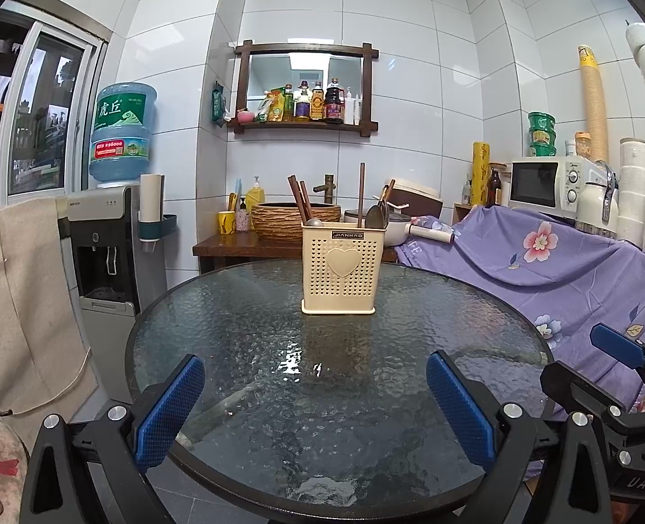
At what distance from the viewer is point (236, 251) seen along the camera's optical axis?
1.009m

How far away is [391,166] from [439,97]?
0.556 meters

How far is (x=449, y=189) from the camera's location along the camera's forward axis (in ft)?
4.756

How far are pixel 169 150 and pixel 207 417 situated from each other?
42.32 inches

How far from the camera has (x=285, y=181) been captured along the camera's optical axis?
4.596 feet

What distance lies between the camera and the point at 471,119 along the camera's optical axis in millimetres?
1338

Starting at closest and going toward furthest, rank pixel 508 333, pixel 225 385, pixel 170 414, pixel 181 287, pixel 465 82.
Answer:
pixel 170 414 → pixel 225 385 → pixel 508 333 → pixel 181 287 → pixel 465 82

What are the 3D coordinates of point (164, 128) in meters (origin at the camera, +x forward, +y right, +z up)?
(0.918, -0.650, 0.565)

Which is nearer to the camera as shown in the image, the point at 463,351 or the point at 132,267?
the point at 463,351

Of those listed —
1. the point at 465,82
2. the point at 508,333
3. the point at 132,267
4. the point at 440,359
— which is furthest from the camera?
the point at 465,82

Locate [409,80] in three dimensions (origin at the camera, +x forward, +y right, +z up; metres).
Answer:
(1.274, 0.499, 1.043)

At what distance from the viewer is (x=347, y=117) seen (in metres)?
1.251

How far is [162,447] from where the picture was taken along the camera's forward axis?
63 mm

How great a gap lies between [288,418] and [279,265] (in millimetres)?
564

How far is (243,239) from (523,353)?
107.5 centimetres

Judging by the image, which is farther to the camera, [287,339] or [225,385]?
[287,339]

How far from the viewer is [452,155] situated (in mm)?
1398

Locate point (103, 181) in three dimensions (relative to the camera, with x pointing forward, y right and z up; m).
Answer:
(0.760, -0.813, 0.314)

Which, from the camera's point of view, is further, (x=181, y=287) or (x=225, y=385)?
(x=181, y=287)

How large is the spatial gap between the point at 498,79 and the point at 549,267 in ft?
3.877

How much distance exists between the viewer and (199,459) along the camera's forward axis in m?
0.174

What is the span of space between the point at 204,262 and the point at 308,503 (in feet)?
3.525

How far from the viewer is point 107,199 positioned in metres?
0.702
